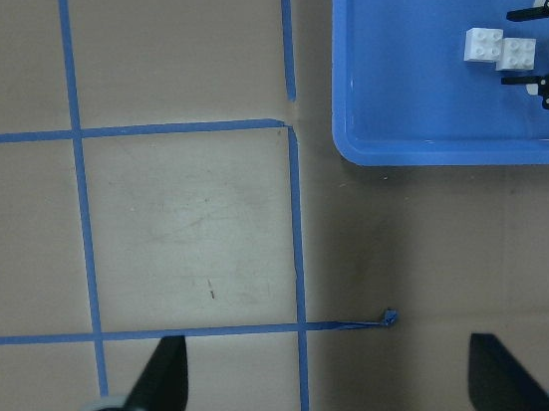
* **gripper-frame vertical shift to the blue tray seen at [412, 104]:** up 9.4 centimeters
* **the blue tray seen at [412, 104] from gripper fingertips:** 39.3 centimeters
